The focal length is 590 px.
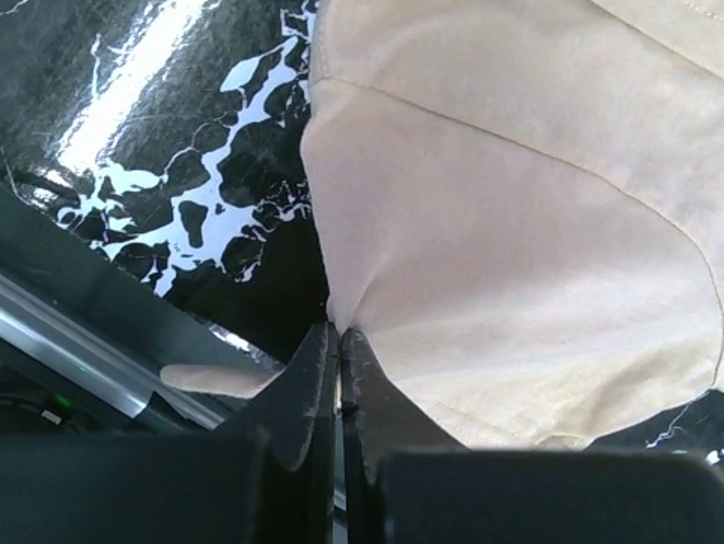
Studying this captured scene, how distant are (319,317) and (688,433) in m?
0.182

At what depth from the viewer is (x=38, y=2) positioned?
182 mm

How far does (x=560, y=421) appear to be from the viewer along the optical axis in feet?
0.815

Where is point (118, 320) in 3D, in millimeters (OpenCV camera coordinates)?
(-101, 20, 241)

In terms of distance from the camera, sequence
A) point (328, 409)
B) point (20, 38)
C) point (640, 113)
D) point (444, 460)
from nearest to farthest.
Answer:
1. point (444, 460)
2. point (328, 409)
3. point (20, 38)
4. point (640, 113)

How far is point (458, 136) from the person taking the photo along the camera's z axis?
21.2 centimetres

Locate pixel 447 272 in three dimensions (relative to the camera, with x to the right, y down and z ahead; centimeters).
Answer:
(3.3, 0.0, 22.5)

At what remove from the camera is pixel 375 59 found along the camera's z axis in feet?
0.650

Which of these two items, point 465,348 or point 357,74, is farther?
point 465,348

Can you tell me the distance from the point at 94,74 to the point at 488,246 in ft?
0.495

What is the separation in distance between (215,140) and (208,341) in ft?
0.269

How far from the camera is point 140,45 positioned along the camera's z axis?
0.191m

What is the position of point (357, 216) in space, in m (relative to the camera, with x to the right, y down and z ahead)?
(-0.002, -0.021, 0.218)

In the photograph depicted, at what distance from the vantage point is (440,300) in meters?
0.227

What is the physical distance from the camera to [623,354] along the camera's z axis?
9.54 inches

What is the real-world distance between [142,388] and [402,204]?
132mm

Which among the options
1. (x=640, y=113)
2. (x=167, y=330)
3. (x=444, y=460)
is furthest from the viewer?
(x=167, y=330)

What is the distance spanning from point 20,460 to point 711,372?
0.276 metres

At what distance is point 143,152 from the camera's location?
20.2 centimetres

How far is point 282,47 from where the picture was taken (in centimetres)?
19.6

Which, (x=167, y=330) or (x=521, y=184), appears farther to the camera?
(x=167, y=330)

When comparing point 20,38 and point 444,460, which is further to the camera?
point 20,38

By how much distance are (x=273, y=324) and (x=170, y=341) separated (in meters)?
0.048
